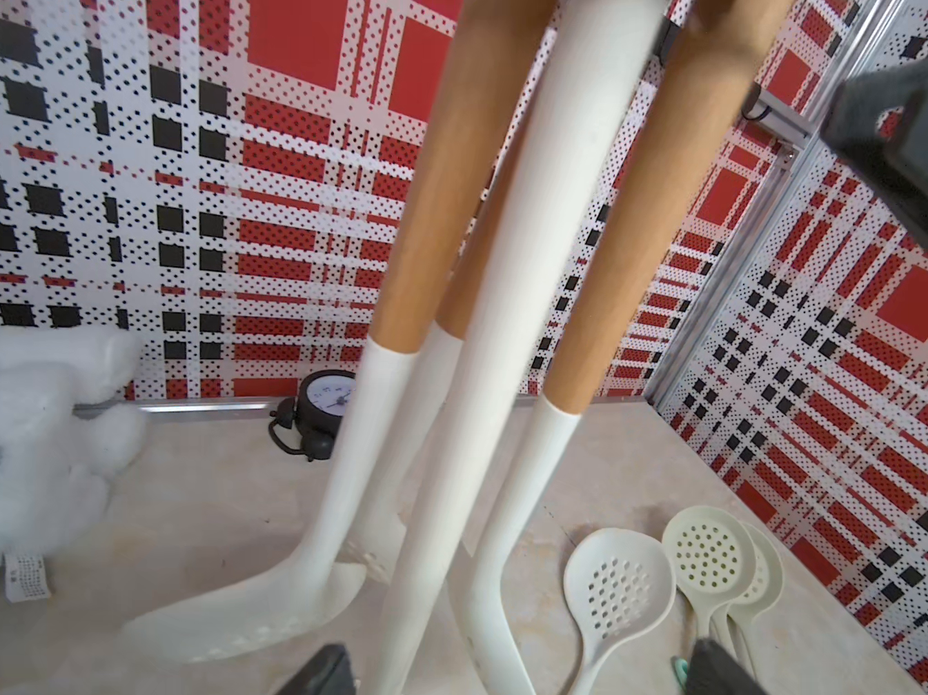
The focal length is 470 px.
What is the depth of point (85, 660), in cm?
29.5
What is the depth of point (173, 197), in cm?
40.2
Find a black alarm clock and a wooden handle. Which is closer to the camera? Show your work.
Black alarm clock: pixel (314, 409), depth: about 48.3 cm
Wooden handle: pixel (752, 21), depth: about 10.2 cm
Compare the depths: 10.2 < 48.3
Closer: wooden handle
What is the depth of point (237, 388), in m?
0.545
